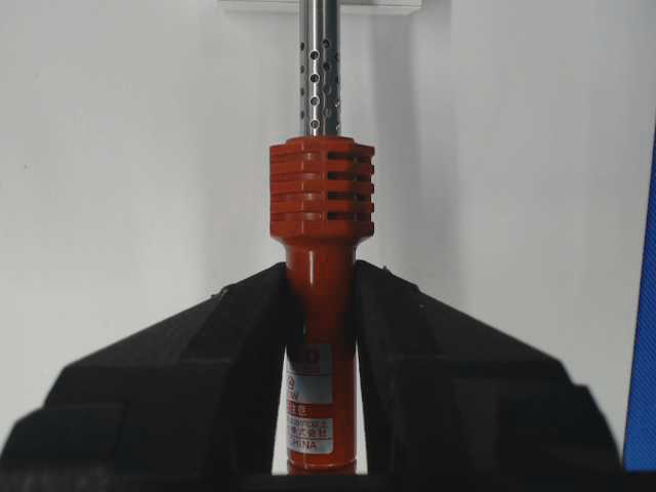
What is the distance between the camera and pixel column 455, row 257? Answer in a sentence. The camera is separated from pixel column 455, row 257 by 21.3 centimeters.
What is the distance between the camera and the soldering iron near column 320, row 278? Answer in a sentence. The camera is separated from the soldering iron near column 320, row 278 by 15.0 centimeters.
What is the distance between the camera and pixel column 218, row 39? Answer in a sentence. The camera is separated from pixel column 218, row 39 by 18.9 centimeters.
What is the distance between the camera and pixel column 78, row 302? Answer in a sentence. The camera is separated from pixel column 78, row 302 by 20.1 centimeters.
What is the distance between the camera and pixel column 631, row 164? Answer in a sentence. The camera is separated from pixel column 631, row 164 by 21.6 centimeters.
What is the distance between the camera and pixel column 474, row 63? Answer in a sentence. The camera is separated from pixel column 474, row 63 by 20.1 centimeters.
